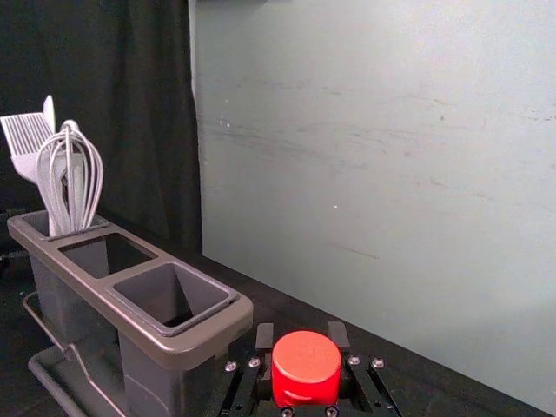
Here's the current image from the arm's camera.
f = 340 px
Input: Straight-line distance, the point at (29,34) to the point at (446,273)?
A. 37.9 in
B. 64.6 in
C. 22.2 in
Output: A. 37.9 in
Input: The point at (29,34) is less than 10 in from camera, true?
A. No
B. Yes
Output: A. No
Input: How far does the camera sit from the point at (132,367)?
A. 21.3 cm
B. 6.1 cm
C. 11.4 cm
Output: A. 21.3 cm
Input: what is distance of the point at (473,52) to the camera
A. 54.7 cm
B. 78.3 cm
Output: A. 54.7 cm
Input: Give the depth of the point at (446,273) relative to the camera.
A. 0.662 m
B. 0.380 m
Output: A. 0.662 m
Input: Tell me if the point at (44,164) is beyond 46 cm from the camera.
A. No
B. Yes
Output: A. No
